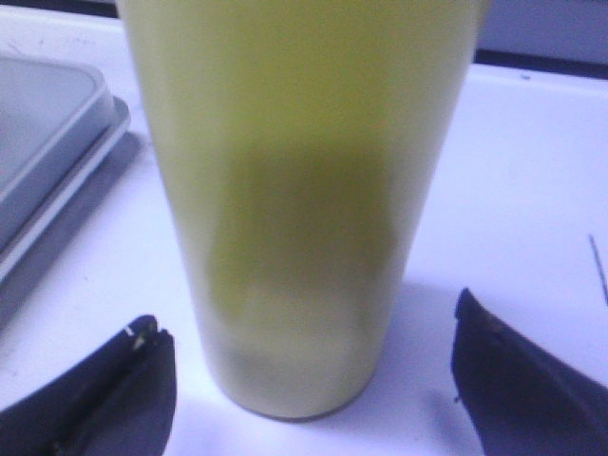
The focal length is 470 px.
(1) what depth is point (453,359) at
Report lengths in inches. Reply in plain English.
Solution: The scene depth at point (453,359) is 4.6 inches.
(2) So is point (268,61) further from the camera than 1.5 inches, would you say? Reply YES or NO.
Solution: YES
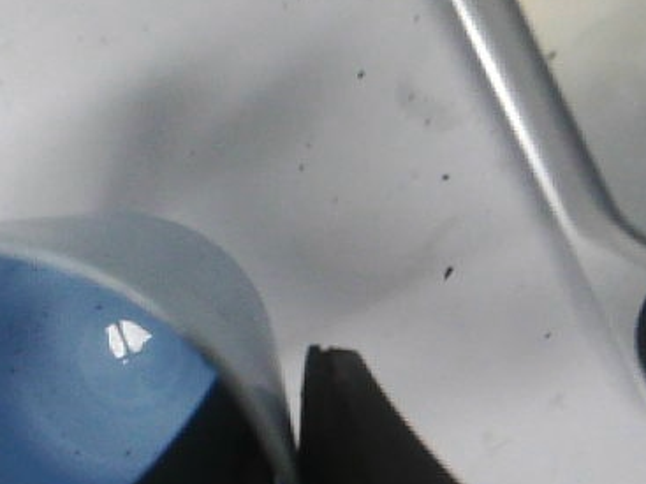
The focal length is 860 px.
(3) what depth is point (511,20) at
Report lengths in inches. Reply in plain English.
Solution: The scene depth at point (511,20) is 6.1 inches.
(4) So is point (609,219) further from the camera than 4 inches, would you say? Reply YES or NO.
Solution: YES
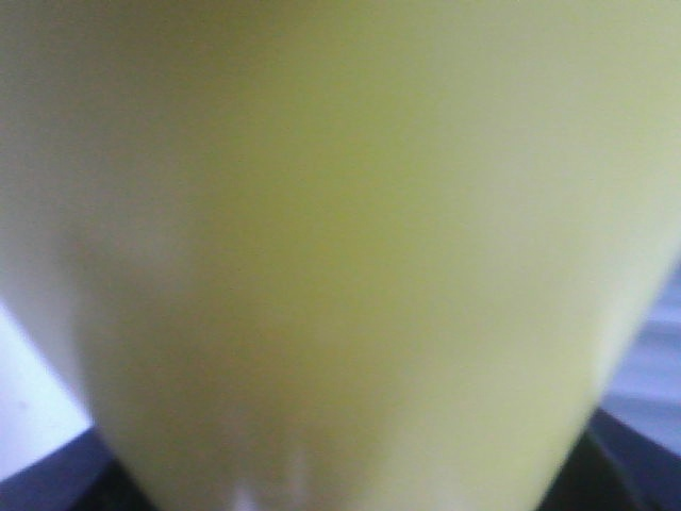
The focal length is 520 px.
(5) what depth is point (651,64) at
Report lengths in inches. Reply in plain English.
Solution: The scene depth at point (651,64) is 2.3 inches.
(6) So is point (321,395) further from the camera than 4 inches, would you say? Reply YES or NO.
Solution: NO
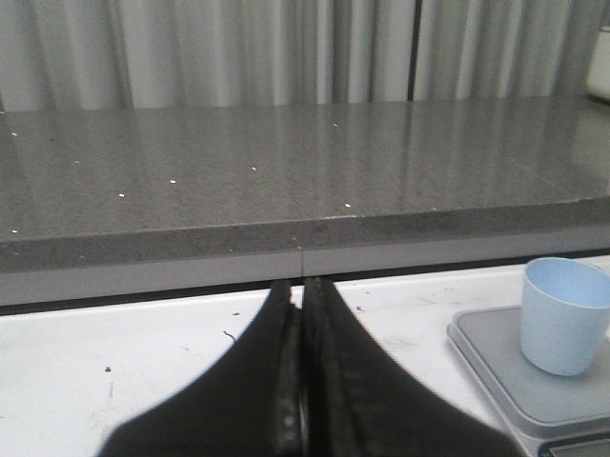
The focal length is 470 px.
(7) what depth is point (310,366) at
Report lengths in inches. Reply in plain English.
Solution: The scene depth at point (310,366) is 3.8 inches.
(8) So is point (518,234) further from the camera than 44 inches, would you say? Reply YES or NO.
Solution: NO
